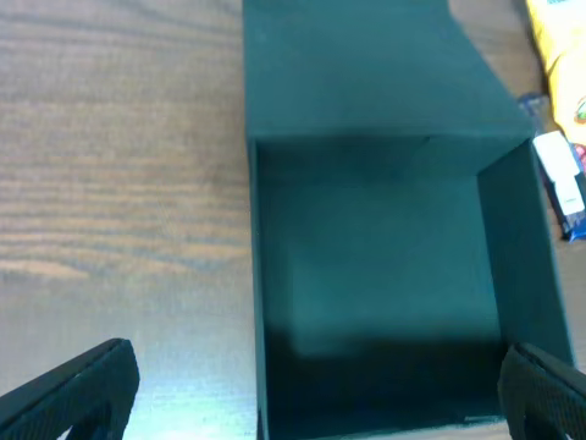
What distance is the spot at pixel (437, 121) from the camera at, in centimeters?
26.7
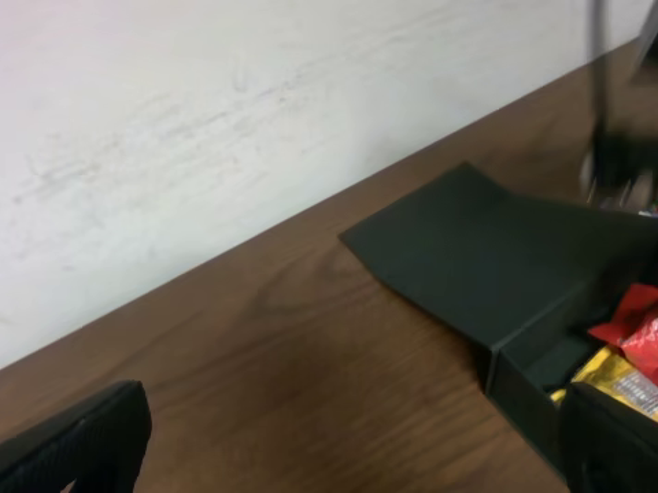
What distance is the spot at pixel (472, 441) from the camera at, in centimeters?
35.9
